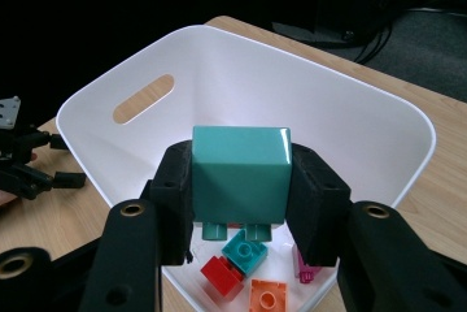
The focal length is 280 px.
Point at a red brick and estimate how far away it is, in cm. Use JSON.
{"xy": [222, 273], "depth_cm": 25.0}
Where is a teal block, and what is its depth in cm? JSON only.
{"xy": [239, 176], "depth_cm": 9.6}
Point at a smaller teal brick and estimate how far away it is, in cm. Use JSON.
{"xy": [245, 251], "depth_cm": 27.2}
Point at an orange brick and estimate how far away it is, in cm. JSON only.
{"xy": [265, 297], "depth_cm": 24.3}
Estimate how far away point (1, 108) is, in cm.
32.2
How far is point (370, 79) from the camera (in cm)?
40.3
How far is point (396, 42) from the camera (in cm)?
140.0
